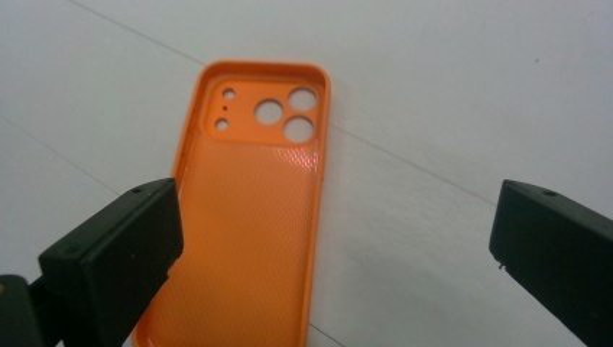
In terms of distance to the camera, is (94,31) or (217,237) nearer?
(217,237)

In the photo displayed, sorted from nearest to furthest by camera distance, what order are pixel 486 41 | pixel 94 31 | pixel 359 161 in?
pixel 359 161
pixel 486 41
pixel 94 31

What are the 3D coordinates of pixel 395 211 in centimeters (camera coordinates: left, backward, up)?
(-4.5, -15.5, -1.8)

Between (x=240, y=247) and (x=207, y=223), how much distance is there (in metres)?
0.022

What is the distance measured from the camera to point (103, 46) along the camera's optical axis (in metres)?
0.207

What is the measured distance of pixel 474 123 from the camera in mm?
169

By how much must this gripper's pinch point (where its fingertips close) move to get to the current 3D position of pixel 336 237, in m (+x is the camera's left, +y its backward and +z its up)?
(-0.006, -0.040, -0.023)

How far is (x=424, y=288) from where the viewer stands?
142 mm

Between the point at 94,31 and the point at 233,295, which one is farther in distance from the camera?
the point at 94,31

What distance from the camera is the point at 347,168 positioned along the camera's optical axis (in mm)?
165

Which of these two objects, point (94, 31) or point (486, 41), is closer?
point (486, 41)

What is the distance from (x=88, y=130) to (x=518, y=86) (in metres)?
0.250

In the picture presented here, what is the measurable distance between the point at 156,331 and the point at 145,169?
0.083 meters

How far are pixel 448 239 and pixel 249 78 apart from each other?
0.139 m

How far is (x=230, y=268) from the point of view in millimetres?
150

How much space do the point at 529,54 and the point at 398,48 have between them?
76 millimetres

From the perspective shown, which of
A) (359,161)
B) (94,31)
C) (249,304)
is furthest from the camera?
(94,31)

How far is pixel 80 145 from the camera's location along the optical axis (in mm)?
181

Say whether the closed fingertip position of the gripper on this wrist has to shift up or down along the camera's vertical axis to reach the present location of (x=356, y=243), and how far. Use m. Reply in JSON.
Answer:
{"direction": "down", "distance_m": 0.025}

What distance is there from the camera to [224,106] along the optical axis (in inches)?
7.15

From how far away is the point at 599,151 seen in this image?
15.9cm

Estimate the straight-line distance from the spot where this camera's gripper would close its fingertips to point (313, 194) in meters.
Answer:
0.048

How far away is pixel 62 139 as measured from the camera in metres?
0.184

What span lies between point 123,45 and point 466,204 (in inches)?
9.04

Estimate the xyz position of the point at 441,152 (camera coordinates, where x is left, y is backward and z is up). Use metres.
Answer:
(-0.072, -0.164, 0.011)

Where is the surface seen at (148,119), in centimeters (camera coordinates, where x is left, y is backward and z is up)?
(9.3, -18.4, 3.3)

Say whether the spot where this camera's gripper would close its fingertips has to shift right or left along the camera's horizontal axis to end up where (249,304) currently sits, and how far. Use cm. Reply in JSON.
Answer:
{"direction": "left", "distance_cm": 3.5}
